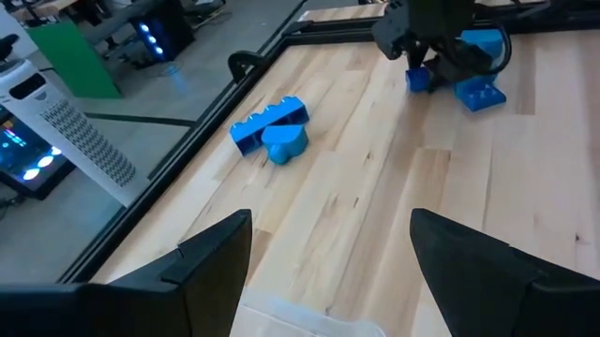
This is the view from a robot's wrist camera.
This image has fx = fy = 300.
how much further forward from the gripper tips to the studded blue brick located at (417, 75)
=> 0.401 m
how much further forward from the gripper tips to the block located at (284, 113)
=> 0.393 m
Does the block located at (284, 113) lie on the left-hand or right-hand side of the gripper?
=> Left
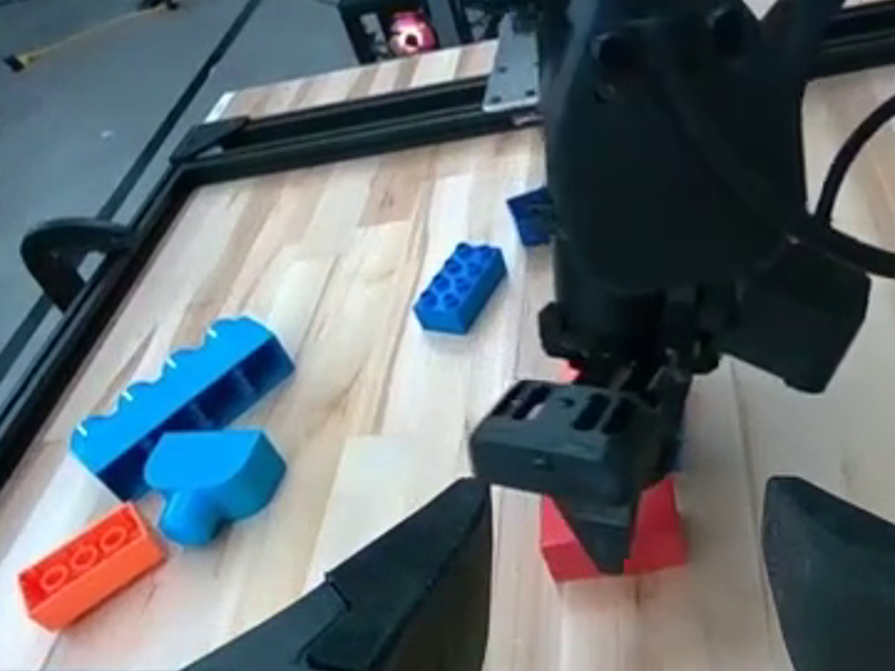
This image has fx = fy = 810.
how much further forward from the gripper tips to the orange-red block located at (657, 552)
=> 0.211 m
how much further forward from the gripper tips to the blue block located at (222, 374)
=> 0.353 m
Does the blue block located at (222, 374) lie on the left-hand or right-hand side of the gripper?
=> Left
